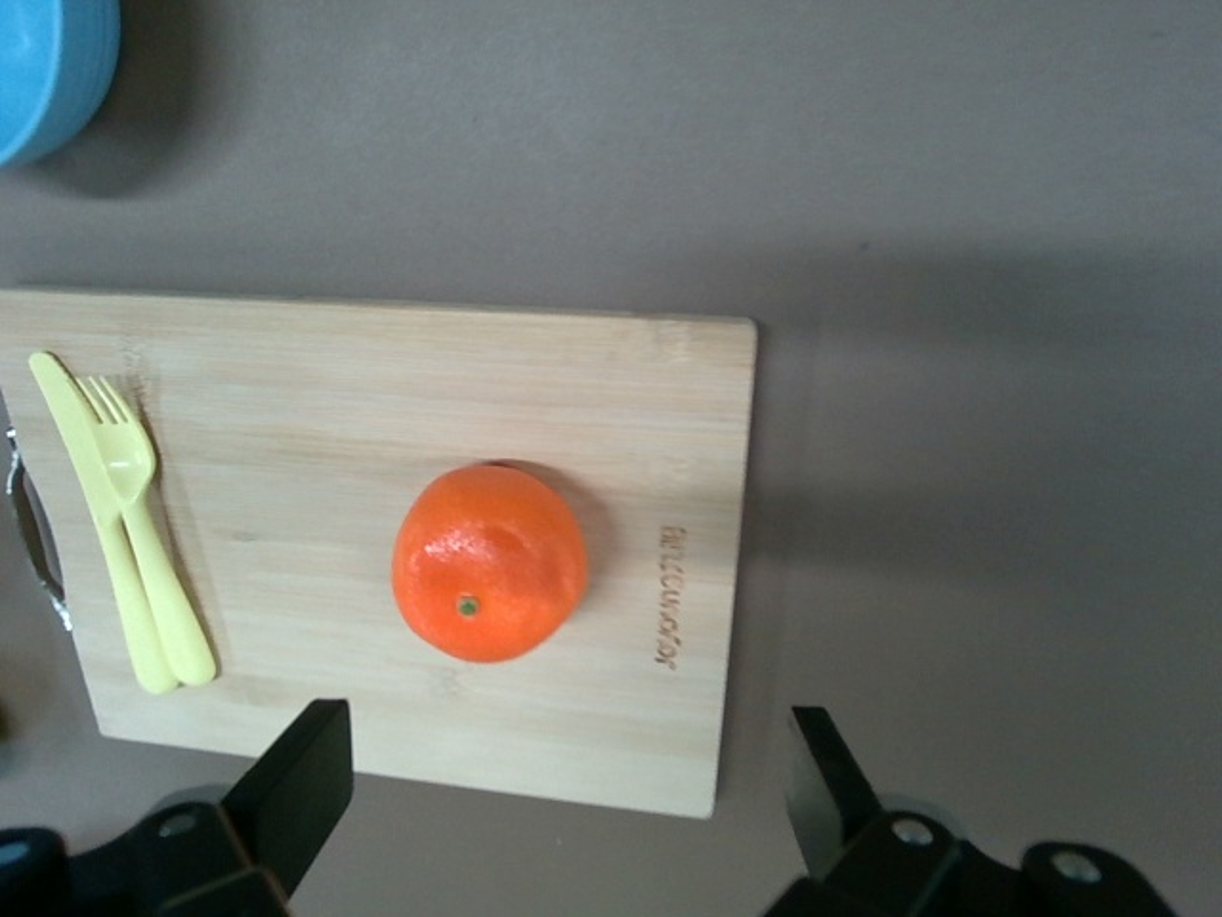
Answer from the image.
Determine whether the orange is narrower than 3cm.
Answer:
No.
